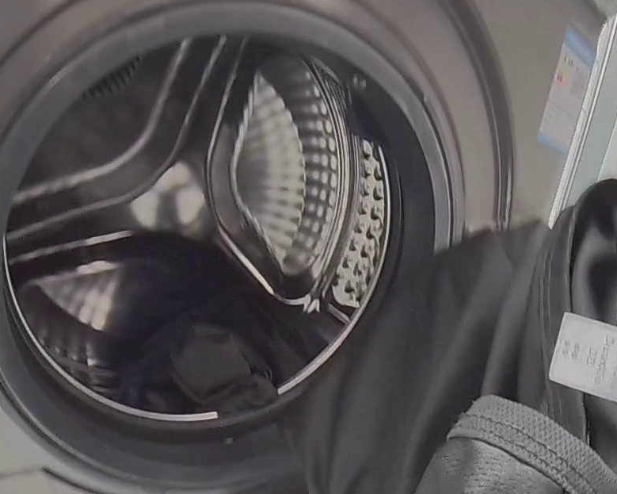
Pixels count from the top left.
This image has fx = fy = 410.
Estimate how far from the lens the point at (466, 192) is.
(1) 65.0 centimetres
(2) 31.6 centimetres
(3) 133.7 centimetres
(4) 275.0 centimetres

(2) 31.6 centimetres

Judging by depth only, is the point at (553, 178) nearer to the viewer than the point at (319, 28)?
(1) No
(2) Yes

(1) No

Under 100 centimetres from the camera, the point at (108, 306)?
(1) Yes
(2) No

(1) Yes

Under 58 centimetres from the camera, the point at (432, 104)?
(1) No
(2) Yes

(2) Yes

What's the camera depth reading for the point at (146, 67)?
(1) 44.7 centimetres
(2) 95.2 centimetres

(1) 44.7 centimetres

Please report the distance between the lens and the point at (597, 5).
(1) 6.4 centimetres
(2) 13.9 centimetres
(3) 30.2 centimetres
(4) 65.7 centimetres

(3) 30.2 centimetres

